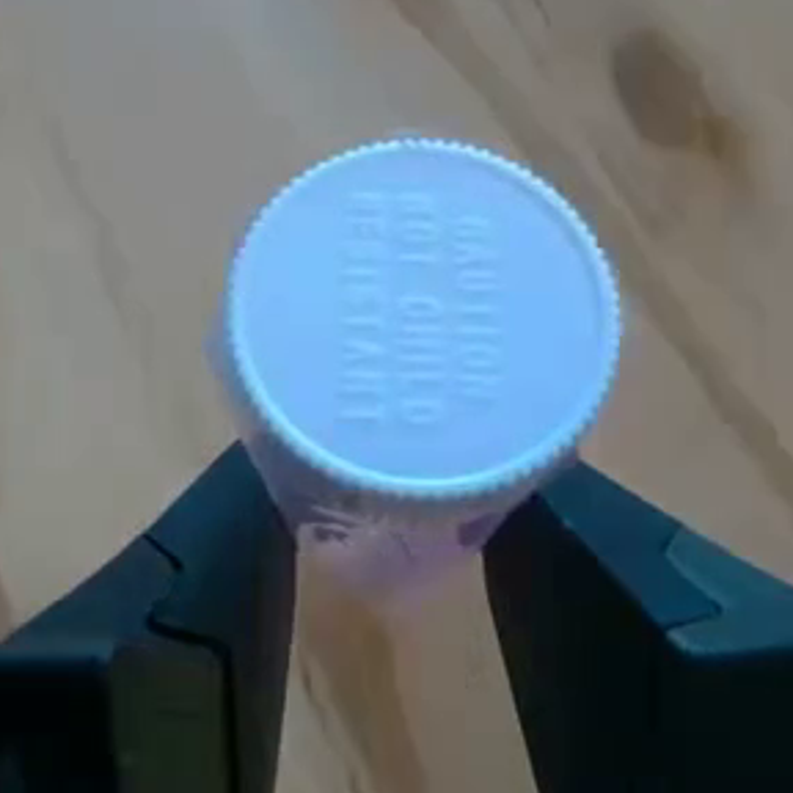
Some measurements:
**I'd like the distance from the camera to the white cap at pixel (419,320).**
Roughly 60 mm.

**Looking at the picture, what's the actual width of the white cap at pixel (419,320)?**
About 27 mm, judging by the image.

